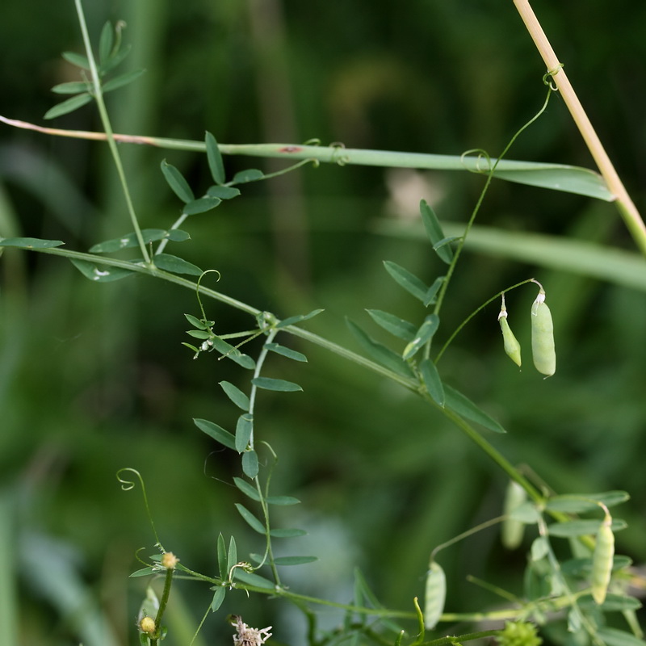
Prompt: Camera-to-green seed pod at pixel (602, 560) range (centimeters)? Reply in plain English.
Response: Somewhere near 31.6 centimetres.

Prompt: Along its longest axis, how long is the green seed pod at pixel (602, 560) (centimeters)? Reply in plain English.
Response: 2.5 centimetres or so.

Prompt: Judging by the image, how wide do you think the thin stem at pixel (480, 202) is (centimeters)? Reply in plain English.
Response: About 0.1 centimetres, judging by the image.

